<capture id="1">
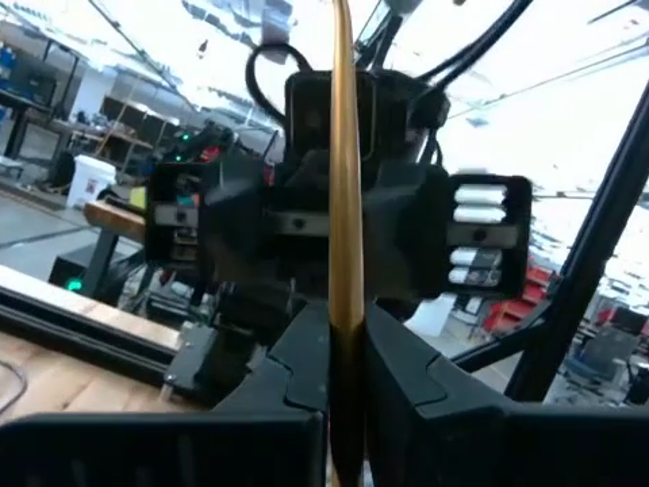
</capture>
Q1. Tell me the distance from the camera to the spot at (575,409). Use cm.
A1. 3.6cm

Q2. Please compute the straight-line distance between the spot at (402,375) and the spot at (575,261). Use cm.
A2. 55.3cm

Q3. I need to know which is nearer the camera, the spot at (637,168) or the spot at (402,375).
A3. the spot at (402,375)

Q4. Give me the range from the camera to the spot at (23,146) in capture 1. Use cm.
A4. 456.1cm

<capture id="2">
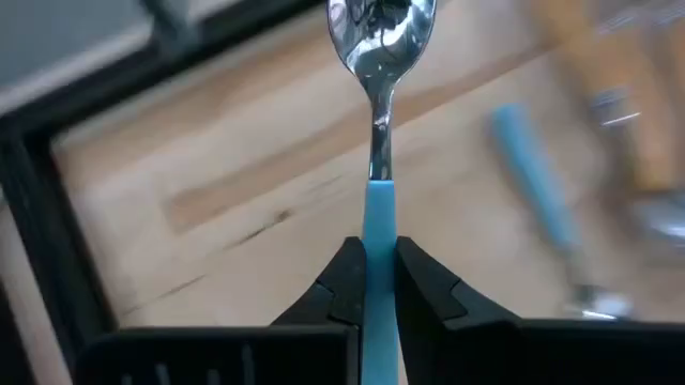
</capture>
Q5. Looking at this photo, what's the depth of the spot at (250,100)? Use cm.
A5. 21.7cm

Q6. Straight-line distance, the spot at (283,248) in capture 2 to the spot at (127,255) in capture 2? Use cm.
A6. 9.5cm

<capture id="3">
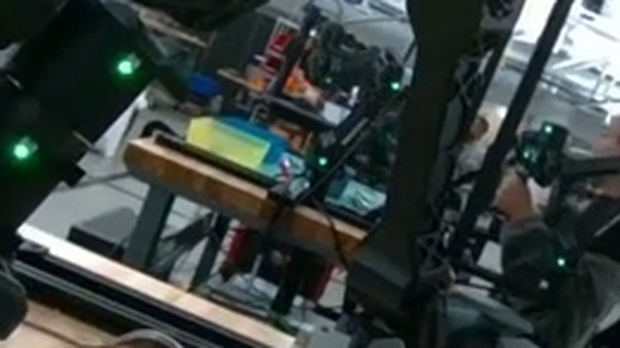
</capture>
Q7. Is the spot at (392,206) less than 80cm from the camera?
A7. yes

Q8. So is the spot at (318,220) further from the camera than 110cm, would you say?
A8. yes

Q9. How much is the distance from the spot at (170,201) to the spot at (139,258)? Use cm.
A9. 14.9cm

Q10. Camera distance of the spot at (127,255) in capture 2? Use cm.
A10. 20.7cm

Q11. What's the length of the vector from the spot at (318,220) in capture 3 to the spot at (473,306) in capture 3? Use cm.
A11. 109.3cm

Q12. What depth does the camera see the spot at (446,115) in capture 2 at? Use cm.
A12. 21.1cm

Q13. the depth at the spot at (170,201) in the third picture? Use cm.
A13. 176.8cm

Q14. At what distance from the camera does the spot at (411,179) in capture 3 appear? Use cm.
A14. 61.3cm

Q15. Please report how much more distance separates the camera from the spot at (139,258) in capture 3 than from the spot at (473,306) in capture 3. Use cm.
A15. 117.5cm

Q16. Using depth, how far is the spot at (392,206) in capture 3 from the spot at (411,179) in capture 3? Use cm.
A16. 2.9cm

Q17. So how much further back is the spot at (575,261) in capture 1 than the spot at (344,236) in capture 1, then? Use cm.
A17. 44.4cm

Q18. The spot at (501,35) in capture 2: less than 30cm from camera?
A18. yes

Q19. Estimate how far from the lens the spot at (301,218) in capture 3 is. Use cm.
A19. 169.7cm

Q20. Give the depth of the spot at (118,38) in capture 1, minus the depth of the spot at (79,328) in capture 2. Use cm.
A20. 437.9cm

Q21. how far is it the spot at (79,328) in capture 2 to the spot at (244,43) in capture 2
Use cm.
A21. 19.5cm

